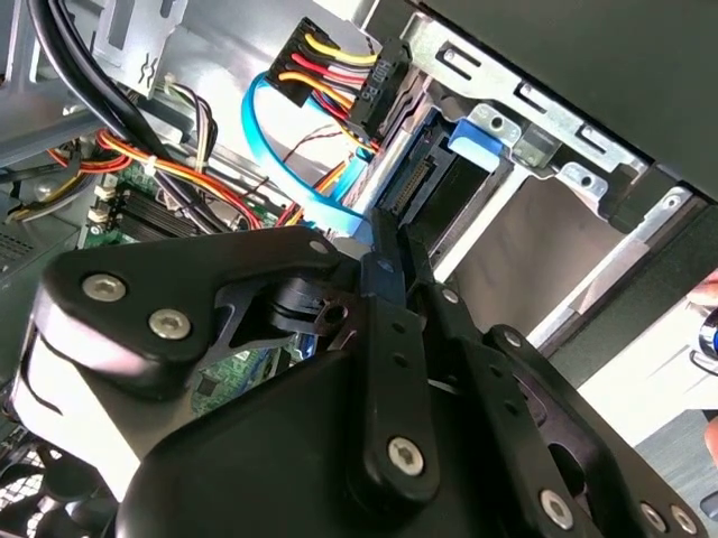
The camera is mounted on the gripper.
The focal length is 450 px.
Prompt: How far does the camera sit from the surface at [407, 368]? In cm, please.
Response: 8.3 centimetres

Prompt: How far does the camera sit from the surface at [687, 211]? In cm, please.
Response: 13.5 centimetres

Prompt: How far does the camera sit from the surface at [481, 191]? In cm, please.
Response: 15.4 centimetres

